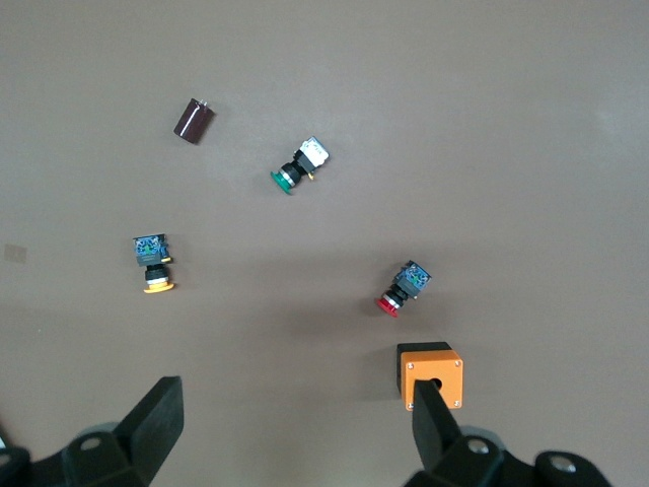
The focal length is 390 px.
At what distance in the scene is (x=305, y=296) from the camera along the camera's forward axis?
1.867 ft

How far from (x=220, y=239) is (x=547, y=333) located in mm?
500

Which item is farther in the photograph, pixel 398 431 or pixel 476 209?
pixel 398 431

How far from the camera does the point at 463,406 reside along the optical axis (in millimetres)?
598

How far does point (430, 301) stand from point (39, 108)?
0.60m

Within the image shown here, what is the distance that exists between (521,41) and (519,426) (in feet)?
1.85

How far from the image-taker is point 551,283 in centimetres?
57.1

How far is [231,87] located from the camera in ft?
1.72

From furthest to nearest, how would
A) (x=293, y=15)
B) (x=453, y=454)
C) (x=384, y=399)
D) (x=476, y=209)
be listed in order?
1. (x=384, y=399)
2. (x=476, y=209)
3. (x=293, y=15)
4. (x=453, y=454)

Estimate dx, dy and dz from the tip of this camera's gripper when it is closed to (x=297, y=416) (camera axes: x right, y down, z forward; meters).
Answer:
(-0.034, 0.202, 0.434)

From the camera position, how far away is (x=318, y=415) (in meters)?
0.60

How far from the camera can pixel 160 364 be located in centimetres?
58.2

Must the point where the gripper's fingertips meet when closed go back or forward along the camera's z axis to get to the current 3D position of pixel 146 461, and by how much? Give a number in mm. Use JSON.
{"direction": "back", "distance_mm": 43}

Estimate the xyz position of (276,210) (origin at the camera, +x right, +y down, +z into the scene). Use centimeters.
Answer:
(-7.1, -4.8, 54.9)

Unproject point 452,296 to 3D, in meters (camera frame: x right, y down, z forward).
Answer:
(0.183, 0.075, 0.572)

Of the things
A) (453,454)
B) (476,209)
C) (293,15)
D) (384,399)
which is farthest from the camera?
(384,399)

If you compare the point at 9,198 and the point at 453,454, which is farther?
the point at 9,198

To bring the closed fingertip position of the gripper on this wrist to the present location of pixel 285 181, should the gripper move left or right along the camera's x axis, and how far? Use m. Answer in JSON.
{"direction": "left", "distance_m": 0.044}

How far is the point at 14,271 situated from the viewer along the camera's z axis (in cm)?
55.7

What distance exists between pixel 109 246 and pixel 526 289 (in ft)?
1.99

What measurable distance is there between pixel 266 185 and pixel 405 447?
1.489ft

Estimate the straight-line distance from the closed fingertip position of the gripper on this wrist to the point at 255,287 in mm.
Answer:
413

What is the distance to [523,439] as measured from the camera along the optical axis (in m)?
0.61

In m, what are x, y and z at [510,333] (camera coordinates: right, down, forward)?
(0.274, 0.132, 0.582)

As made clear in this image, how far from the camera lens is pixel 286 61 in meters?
0.52

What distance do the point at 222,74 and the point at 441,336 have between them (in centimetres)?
48.0
